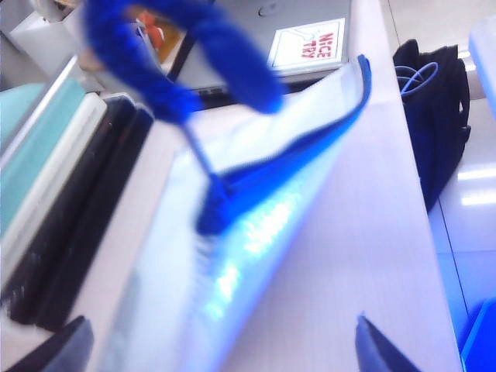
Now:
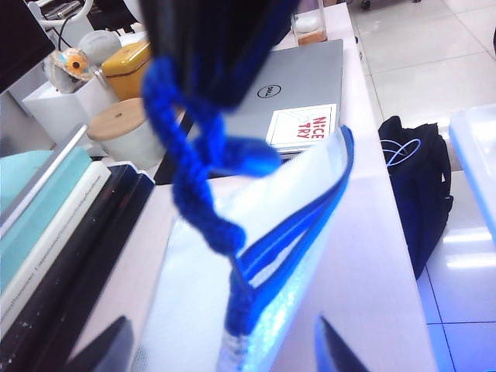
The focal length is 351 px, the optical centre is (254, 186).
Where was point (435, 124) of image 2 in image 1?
[455, 47]
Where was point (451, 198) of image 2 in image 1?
[468, 128]
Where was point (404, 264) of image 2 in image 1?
[412, 183]
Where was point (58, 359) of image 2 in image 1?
[69, 285]
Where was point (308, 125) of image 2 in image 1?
[314, 43]
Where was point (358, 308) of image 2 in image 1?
[362, 227]
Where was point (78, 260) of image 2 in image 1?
[81, 192]
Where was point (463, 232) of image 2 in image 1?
[479, 163]
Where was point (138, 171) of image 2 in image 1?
[135, 103]
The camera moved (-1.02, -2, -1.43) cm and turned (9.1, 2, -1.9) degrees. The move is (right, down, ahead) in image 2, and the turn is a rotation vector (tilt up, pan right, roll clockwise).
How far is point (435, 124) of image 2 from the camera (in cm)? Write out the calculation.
Match in image 1: (455, 47)
Lens distortion: small
Without the rotation = (455, 47) rotated by (-9.1, -2, 1.9) degrees = (434, 116)
Parallax in y = 116 - 124 = -8 px, too small to triangulate
Estimated depth ≈ 98.0 cm
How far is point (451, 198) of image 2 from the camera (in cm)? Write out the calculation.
Match in image 1: (468, 128)
Lens distortion: small
Without the rotation = (468, 128) rotated by (-9.1, -2, 1.9) degrees = (450, 192)
Parallax in y = 192 - 198 = -6 px, too small to triangulate
Estimated depth ≈ 115.9 cm
